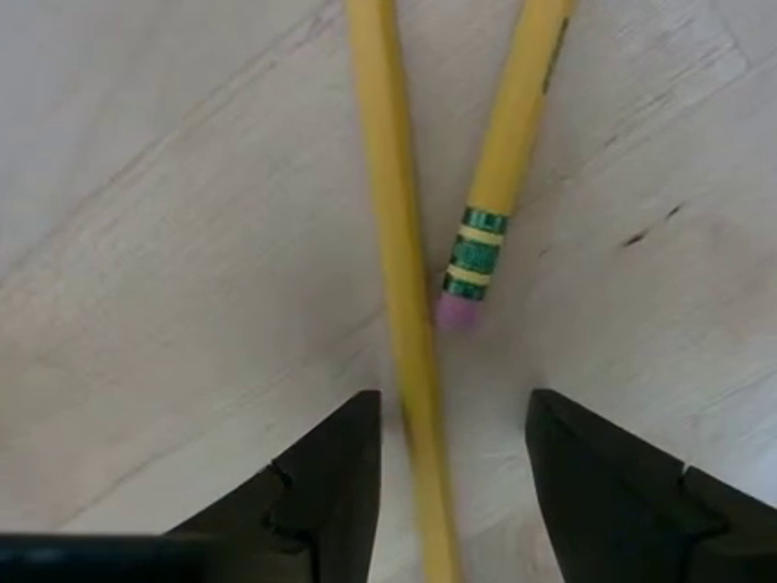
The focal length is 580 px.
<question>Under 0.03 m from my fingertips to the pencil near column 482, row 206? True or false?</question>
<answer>False</answer>
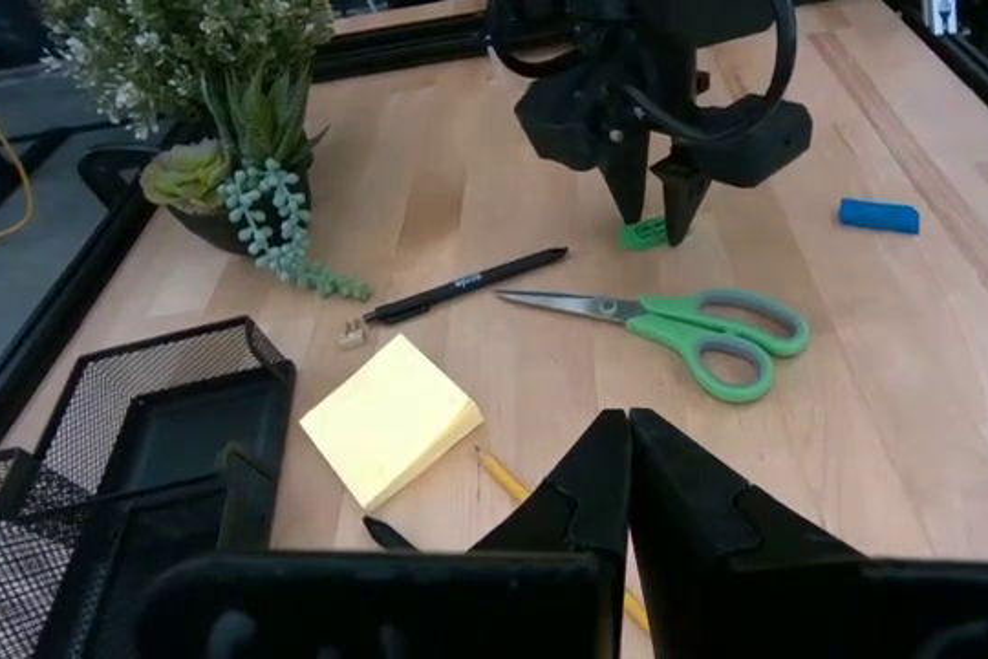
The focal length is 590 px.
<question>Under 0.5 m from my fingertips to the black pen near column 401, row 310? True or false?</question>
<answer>True</answer>
